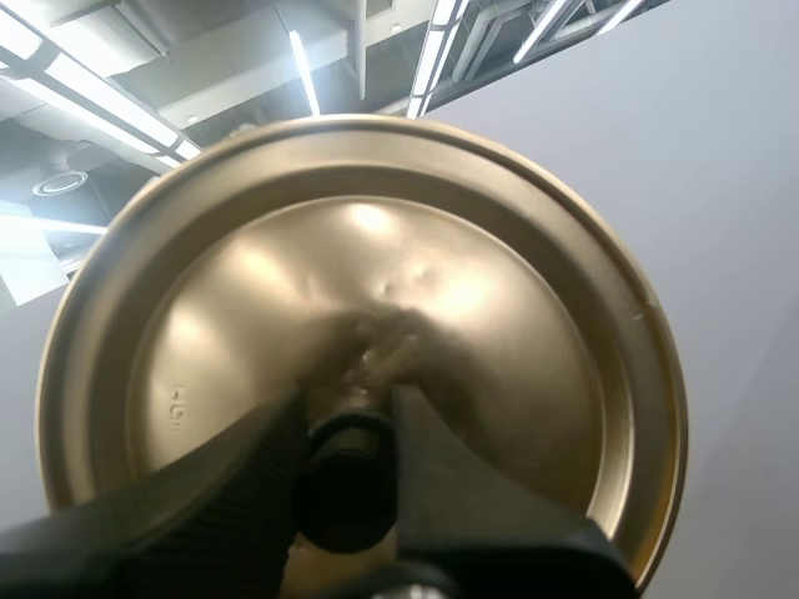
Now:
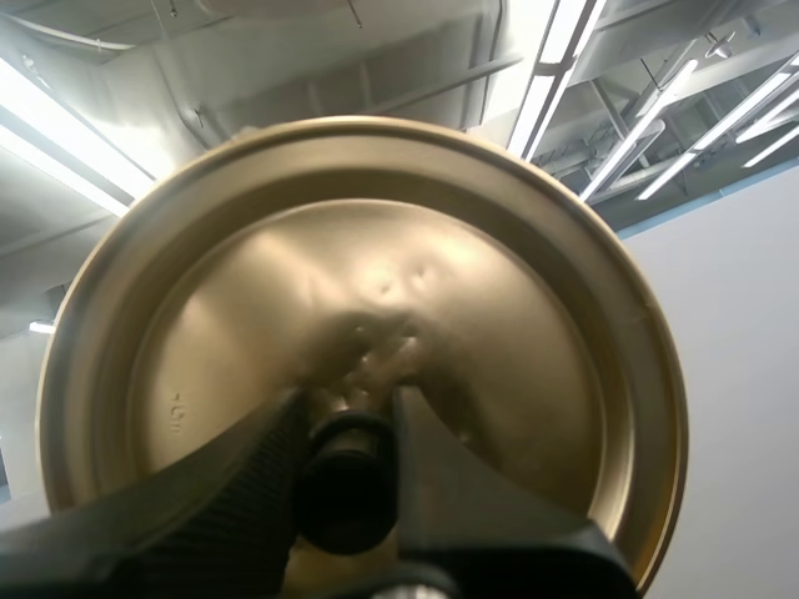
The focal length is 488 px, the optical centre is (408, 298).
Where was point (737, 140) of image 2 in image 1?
out of view
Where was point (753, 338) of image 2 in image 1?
[695, 164]
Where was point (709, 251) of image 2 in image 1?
[660, 62]
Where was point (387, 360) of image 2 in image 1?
moved
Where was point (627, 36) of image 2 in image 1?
out of view
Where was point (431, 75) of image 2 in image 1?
out of view
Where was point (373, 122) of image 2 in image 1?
moved
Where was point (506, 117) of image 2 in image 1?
out of view
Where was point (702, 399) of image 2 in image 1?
[637, 231]
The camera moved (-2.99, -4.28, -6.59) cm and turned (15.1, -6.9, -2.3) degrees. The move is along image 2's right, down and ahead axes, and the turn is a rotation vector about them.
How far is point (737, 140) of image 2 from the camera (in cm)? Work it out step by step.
Match in image 1: out of view, so can't triangulate
Estimated depth ≈ 498.4 cm
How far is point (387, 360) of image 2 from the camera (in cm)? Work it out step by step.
Match in image 1: it moved, so can't triangulate
Estimated depth ≈ 14.3 cm
